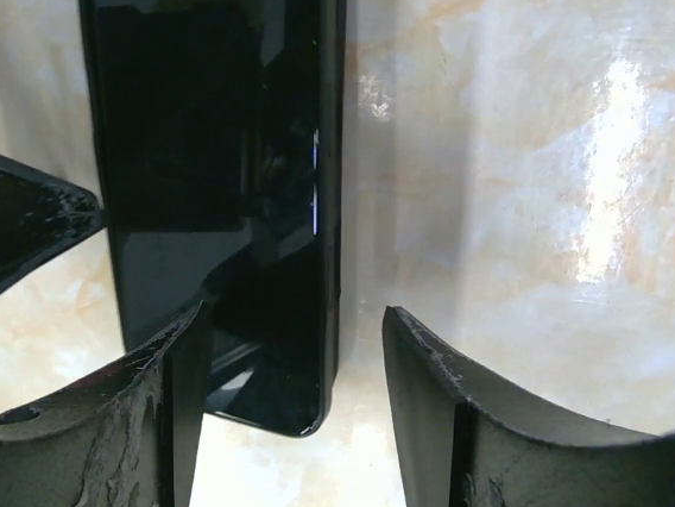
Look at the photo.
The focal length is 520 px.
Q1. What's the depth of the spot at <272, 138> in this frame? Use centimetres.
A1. I'd say 14.2cm.

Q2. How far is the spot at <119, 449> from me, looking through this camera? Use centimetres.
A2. Around 7.2cm.

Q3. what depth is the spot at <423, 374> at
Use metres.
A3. Maybe 0.101m.

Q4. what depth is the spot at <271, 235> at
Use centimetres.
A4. Maybe 15.1cm.

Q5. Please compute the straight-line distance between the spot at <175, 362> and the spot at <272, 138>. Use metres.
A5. Somewhere around 0.069m.

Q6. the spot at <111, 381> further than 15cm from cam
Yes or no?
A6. no

